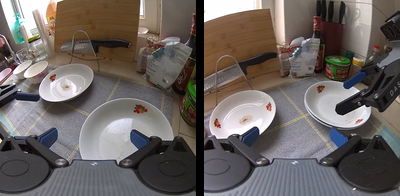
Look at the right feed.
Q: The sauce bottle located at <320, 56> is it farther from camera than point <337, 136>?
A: yes
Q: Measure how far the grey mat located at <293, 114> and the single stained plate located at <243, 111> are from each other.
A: about 138mm
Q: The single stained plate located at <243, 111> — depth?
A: about 277mm
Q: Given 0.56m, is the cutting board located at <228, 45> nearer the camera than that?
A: yes
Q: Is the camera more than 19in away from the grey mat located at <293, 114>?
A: no
